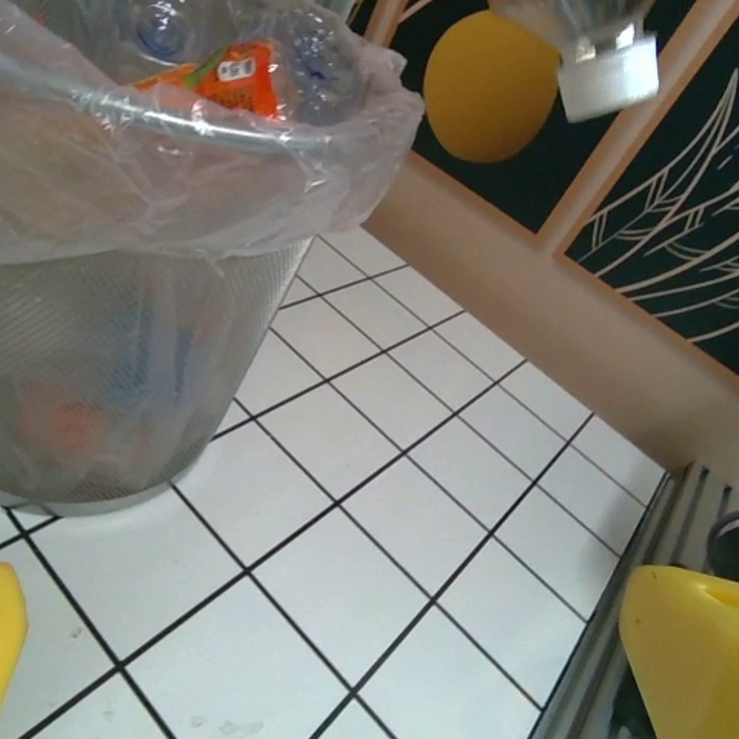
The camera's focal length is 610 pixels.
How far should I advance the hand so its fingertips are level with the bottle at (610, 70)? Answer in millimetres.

158 millimetres in the pointing direction.

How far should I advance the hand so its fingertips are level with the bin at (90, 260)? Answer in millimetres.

173 millimetres in the pointing direction.

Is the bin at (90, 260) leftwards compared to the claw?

yep

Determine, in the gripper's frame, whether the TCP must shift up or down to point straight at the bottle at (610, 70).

Go up.

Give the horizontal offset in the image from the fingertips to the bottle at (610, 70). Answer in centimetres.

9.7 centimetres to the right, roughly.

